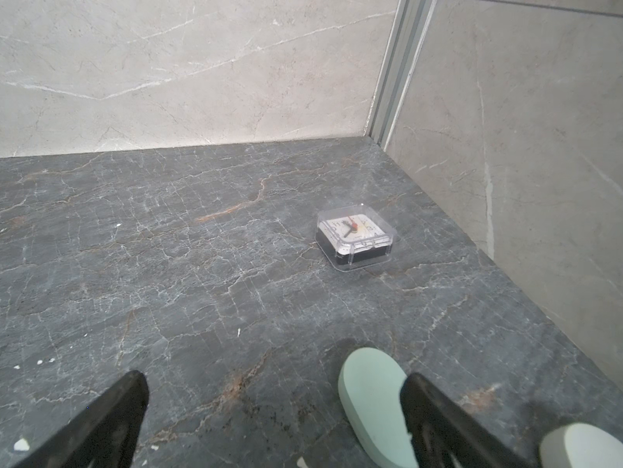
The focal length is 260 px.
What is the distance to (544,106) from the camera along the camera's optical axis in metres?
0.293

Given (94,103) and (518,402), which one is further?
(94,103)

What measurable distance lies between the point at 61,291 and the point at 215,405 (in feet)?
0.532

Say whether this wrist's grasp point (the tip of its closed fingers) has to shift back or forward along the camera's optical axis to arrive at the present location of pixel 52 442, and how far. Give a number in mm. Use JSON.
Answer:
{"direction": "back", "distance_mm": 38}

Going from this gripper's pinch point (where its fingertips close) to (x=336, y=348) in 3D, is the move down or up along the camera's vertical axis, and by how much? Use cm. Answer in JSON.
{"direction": "down", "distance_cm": 3.0}

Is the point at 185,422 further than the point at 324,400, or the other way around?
the point at 324,400

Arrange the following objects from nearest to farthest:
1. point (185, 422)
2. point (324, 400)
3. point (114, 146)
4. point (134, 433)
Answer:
point (134, 433) < point (185, 422) < point (324, 400) < point (114, 146)

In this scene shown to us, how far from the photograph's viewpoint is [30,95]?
11.87 inches

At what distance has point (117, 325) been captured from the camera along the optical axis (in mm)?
182

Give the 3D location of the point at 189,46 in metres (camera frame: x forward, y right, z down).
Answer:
(0.335, -0.167, -0.237)

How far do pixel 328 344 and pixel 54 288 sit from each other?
23.2 centimetres

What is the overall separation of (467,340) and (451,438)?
17.4 centimetres

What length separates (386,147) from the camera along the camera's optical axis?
1.694 ft

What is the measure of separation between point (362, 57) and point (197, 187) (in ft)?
1.059

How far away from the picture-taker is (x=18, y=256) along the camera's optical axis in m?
0.207

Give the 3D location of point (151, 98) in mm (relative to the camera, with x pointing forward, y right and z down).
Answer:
(355, -235, -186)

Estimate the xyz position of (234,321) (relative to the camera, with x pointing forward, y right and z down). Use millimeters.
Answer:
(201, -62, 66)

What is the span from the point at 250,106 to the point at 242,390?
0.381 metres

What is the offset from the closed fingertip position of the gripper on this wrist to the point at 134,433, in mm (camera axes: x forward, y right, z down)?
(-16, -43, 10)

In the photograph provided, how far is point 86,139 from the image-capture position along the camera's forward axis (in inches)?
13.89

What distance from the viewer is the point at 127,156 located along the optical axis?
13.36 inches

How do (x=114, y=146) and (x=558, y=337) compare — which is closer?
(x=558, y=337)

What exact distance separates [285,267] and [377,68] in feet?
1.217

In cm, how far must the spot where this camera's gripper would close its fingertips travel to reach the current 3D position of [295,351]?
10.5

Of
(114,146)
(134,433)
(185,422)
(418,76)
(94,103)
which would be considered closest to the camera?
(134,433)

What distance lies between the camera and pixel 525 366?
0.714 ft

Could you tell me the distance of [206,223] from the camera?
0.890 feet
